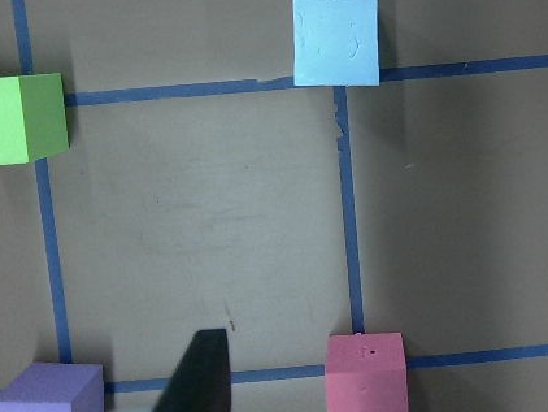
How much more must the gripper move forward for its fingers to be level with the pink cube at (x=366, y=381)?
10.3 in.
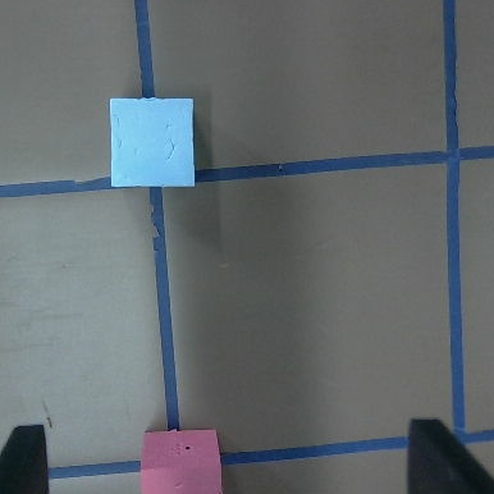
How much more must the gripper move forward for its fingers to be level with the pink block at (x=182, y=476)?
10.3 in.
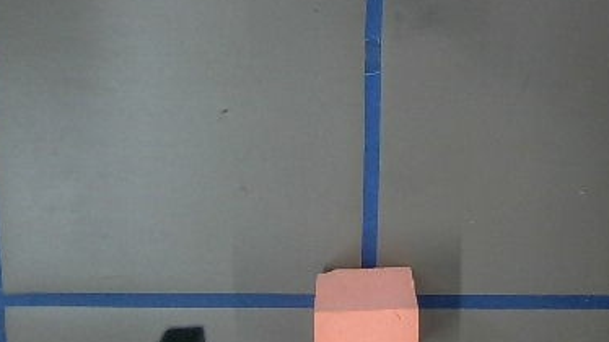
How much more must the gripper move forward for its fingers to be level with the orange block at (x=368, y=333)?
10.7 in.
